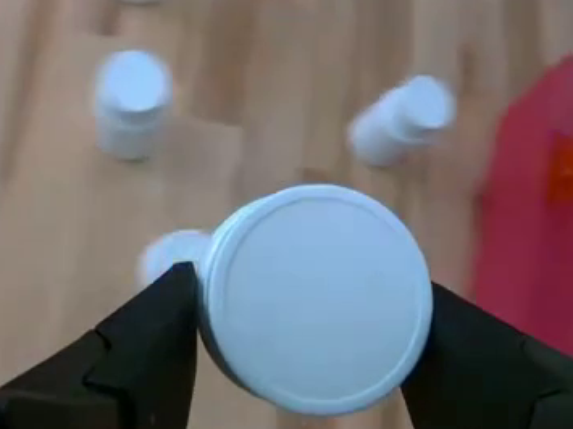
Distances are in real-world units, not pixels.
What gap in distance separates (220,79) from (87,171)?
11.2 cm

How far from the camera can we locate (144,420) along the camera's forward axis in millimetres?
65

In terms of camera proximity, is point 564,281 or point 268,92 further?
point 564,281

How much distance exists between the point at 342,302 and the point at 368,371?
0.43 inches

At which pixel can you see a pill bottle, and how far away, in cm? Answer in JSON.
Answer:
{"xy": [315, 297], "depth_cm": 8.0}

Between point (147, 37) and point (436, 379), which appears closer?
point (436, 379)

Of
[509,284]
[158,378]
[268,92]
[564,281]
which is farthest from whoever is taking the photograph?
[564,281]

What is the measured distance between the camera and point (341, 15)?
40.9 centimetres

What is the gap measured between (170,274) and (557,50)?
1.603 feet

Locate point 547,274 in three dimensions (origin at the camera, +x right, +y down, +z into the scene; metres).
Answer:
(0.200, 0.046, 0.414)

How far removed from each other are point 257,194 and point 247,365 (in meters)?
0.276

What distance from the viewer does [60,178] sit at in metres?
0.310

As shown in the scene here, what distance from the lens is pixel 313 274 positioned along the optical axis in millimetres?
80

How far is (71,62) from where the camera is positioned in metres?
0.329

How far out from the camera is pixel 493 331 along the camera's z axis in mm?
79

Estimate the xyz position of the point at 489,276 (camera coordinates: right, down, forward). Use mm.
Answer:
(137, 42, 362)

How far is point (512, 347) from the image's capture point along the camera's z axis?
73 millimetres

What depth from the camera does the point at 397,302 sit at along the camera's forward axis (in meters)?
0.082
